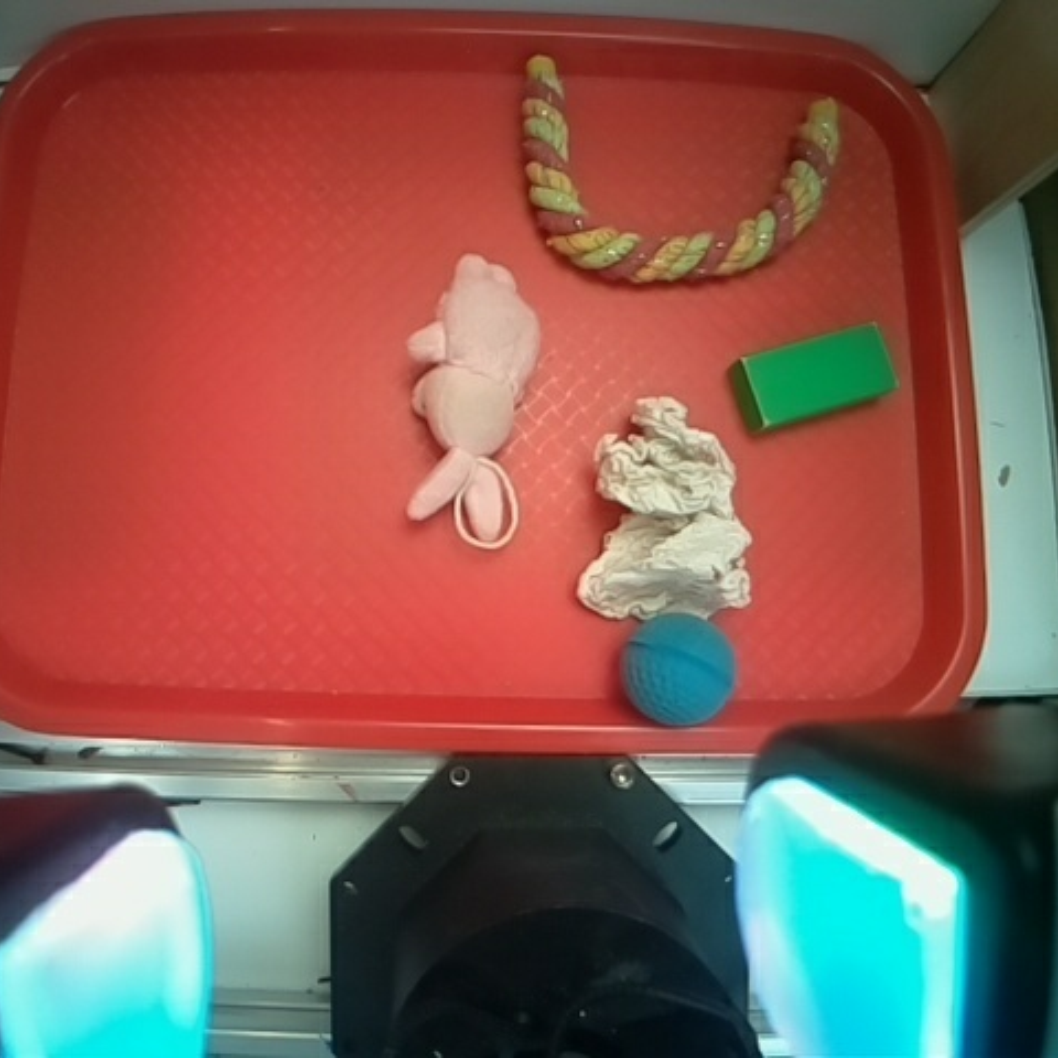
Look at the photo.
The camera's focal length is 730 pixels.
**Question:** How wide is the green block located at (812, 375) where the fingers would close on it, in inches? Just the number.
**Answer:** 1.2

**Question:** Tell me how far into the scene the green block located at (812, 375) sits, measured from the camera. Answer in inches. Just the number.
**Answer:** 11.2

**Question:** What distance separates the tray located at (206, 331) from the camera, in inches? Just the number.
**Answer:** 11.4

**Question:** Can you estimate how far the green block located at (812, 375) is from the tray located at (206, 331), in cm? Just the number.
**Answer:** 24.2

